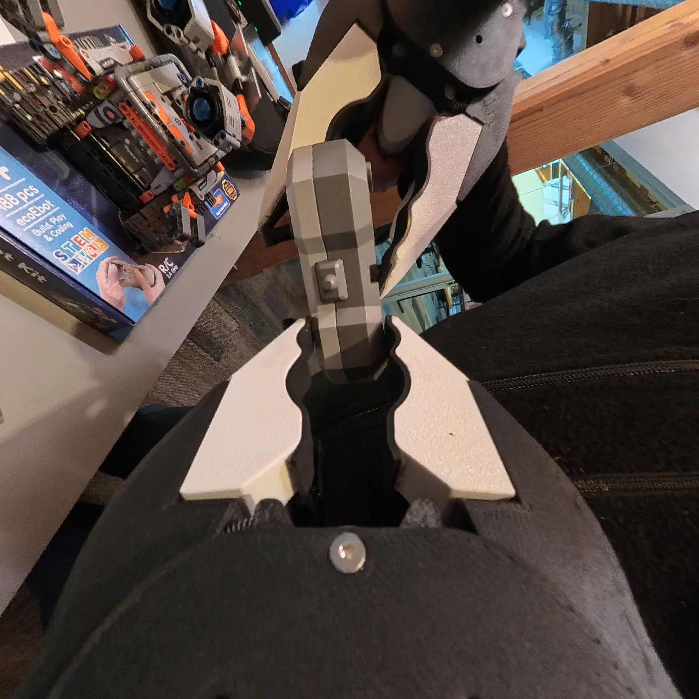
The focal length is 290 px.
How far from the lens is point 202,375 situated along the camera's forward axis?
1299mm

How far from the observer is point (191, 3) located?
221 mm

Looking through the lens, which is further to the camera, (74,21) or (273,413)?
(74,21)

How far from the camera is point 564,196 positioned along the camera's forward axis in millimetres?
3947

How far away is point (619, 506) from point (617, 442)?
41mm

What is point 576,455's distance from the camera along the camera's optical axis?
0.635 ft

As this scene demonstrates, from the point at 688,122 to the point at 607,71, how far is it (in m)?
2.943

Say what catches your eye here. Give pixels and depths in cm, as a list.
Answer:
- blue kit box [56, 234]: 27.6 cm
- grey table [45, 397]: 29.3 cm
- grey battery box [332, 212]: 11.1 cm

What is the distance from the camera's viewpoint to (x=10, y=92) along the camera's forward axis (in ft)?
0.777

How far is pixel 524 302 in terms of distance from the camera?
28.3 cm

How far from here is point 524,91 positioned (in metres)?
0.766

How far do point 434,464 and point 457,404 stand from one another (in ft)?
0.074

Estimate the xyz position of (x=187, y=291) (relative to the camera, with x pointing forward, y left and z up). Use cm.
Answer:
(45.4, 25.1, 8.9)

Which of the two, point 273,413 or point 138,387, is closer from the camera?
point 273,413

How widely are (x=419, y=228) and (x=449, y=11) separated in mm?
97

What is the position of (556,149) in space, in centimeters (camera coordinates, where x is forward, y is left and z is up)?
(80.7, -56.9, 55.0)

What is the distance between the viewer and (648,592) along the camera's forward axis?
5.70 inches
